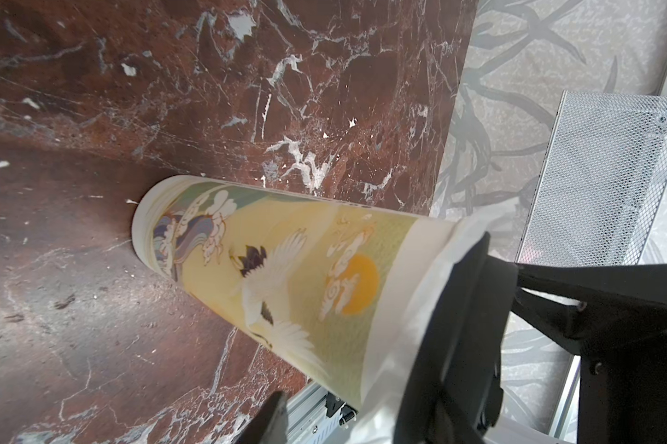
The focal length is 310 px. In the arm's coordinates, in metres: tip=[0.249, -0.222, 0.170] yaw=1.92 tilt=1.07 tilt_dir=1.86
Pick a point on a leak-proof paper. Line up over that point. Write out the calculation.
Leak-proof paper: pixel (398, 366)
Where the gripper would land: (279, 360)
Error right in the picture ≈ 0.004 m
Error up in the picture ≈ 0.019 m
Picture right, in the arm's axes = (cos(yaw), sin(yaw)) = (cos(1.92), sin(1.92)) = (-0.342, 0.940)
Picture up, in the arm's axes = (-sin(yaw), cos(yaw)) = (-0.940, -0.342)
Move = error right · picture right + error up · picture up = 0.004 · (-0.342, 0.940) + 0.019 · (-0.940, -0.342) = (-0.019, -0.003) m
Target = tip + move = (0.249, -0.222) + (-0.019, -0.003) = (0.230, -0.225) m
Length of the move = √((-0.019)² + (-0.003)²) = 0.019 m
Lined up before moving (within 0.02 m)? 0.019 < 0.02, so yes
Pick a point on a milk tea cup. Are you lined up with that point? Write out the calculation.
Milk tea cup: pixel (294, 266)
Where the gripper would land: (279, 360)
Error right in the picture ≈ 0.014 m
Error up in the picture ≈ 0.028 m
Picture right, in the arm's axes = (cos(yaw), sin(yaw)) = (cos(1.92), sin(1.92)) = (-0.342, 0.940)
Picture up, in the arm's axes = (-sin(yaw), cos(yaw)) = (-0.940, -0.342)
Move = error right · picture right + error up · picture up = 0.014 · (-0.342, 0.940) + 0.028 · (-0.940, -0.342) = (-0.031, 0.004) m
Target = tip + move = (0.249, -0.222) + (-0.031, 0.004) = (0.218, -0.218) m
Length of the move = √((-0.031)² + 0.004²) = 0.031 m
Lined up (within 0.02 m)? 0.031 ≥ 0.02, so no
